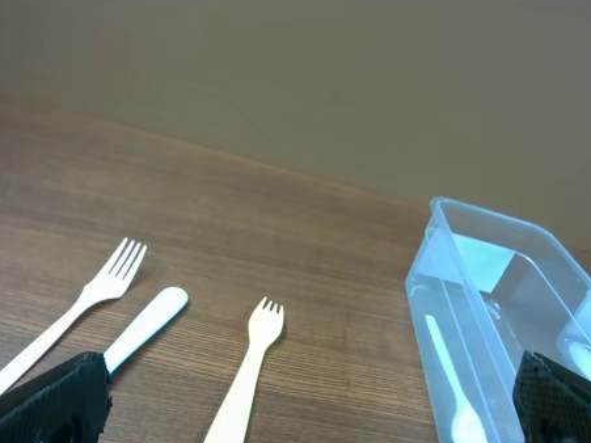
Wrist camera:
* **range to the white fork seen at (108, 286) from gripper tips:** 28.3 cm
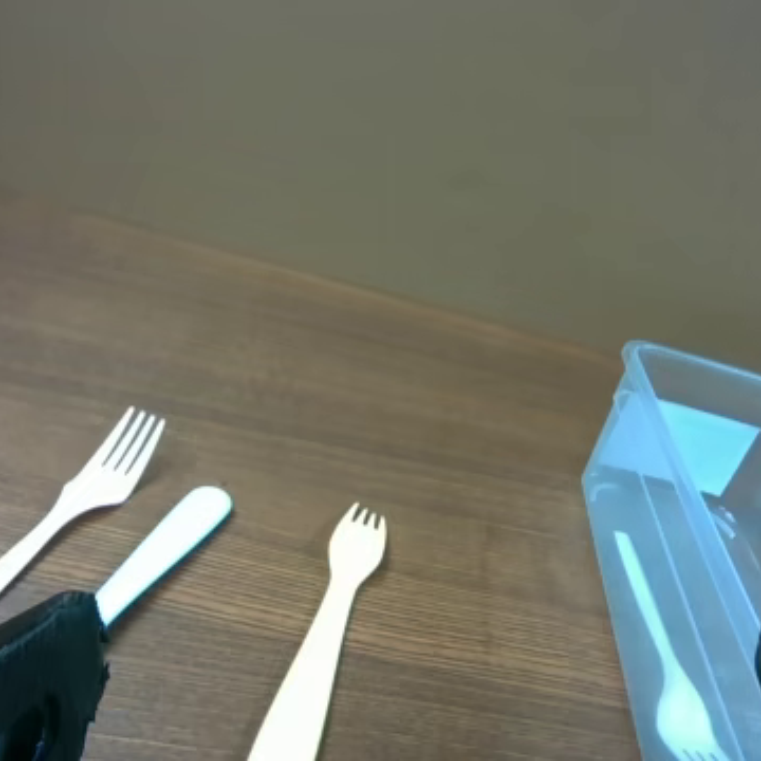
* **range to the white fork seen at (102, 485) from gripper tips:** 28.3 cm
